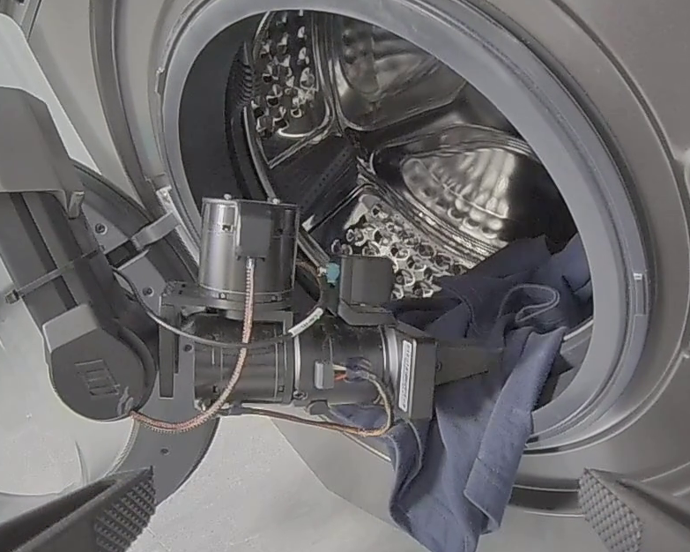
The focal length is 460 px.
If you stretched a string from point (585, 541) straight to point (361, 491), how long would it be in inches? Answer in JSON.
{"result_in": 12.5}
depth of point (124, 431)
Use inches. Answer in JSON.
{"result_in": 16.8}
Does the camera see point (585, 541) at a greater distance than point (255, 432)? Answer in JSON.
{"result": false}
Which object lies further away from the lens, point (312, 551) or point (152, 100)? Answer in JSON.
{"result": "point (312, 551)"}
Which is closer: point (663, 286), point (361, 491)? Answer in JSON.
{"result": "point (663, 286)"}
